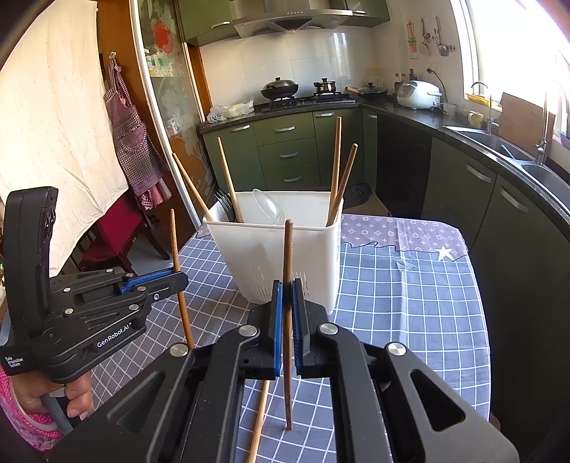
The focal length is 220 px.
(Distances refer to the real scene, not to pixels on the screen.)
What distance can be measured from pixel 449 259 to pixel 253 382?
368 mm

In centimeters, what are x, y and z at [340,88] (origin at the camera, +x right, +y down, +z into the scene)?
(56.0, -144.0, 176.1)

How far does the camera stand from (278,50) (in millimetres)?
1519

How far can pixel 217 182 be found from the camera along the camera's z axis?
6.164 feet

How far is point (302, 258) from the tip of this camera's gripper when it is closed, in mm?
87

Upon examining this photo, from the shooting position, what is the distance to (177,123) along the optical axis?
46.94 inches

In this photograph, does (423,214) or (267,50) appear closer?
(423,214)

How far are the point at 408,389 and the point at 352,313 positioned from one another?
251 millimetres

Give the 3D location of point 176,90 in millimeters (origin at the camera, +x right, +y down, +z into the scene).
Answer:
(-745, -1010, 1155)

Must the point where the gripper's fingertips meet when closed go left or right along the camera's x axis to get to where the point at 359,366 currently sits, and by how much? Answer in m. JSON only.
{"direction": "right", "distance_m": 0.023}

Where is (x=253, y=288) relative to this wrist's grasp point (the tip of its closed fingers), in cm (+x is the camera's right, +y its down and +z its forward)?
(-4.1, 3.5, 15.8)

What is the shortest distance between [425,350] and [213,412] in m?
0.279

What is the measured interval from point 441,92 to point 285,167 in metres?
1.435

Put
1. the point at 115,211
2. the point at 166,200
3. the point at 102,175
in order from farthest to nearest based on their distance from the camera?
the point at 166,200 > the point at 115,211 > the point at 102,175

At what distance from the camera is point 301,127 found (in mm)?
1551

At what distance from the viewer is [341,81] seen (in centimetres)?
171.4

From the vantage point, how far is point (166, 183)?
1.192 m

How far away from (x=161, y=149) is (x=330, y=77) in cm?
169.4

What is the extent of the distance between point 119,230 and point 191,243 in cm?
98.3

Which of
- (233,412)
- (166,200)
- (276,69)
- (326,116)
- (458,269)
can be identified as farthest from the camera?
(276,69)

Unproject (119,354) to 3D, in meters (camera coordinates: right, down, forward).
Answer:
(-0.288, 0.210, 0.260)

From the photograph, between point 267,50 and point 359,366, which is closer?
point 359,366

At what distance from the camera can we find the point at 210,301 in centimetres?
33.8

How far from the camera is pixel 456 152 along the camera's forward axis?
61.8 cm

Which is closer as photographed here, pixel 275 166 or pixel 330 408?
pixel 330 408

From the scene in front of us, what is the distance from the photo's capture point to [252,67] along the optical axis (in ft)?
5.296

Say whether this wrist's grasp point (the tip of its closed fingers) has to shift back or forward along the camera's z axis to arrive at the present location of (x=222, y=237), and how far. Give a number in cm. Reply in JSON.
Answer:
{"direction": "forward", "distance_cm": 10.2}
